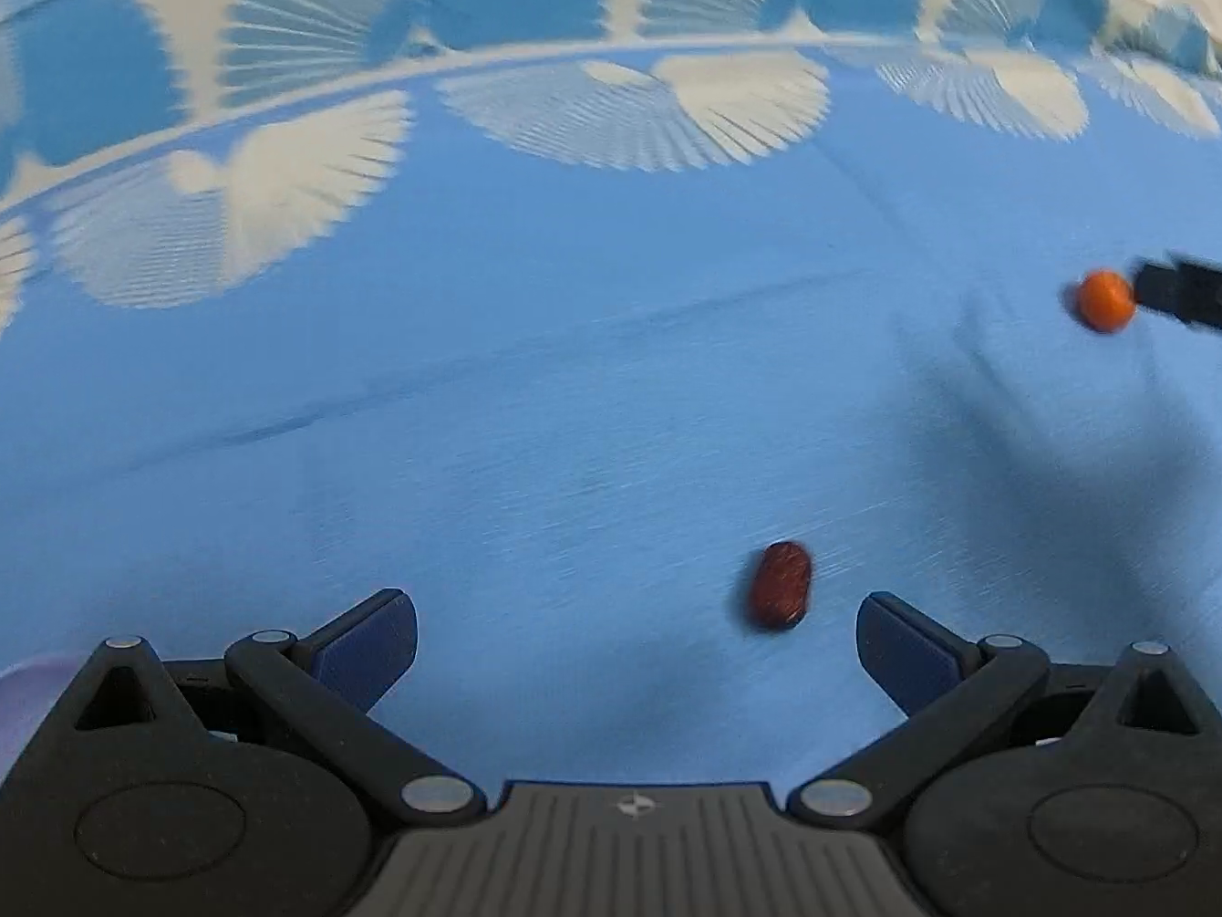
From the camera, how far is the blue fan-print sheet at (571, 417)?
27.4 cm

From the camera, how far is the small dark-red oval date at (781, 574)?
22.4 cm

What's the span of the small dark-red oval date at (781, 574) along its longest direction?
3.1 cm

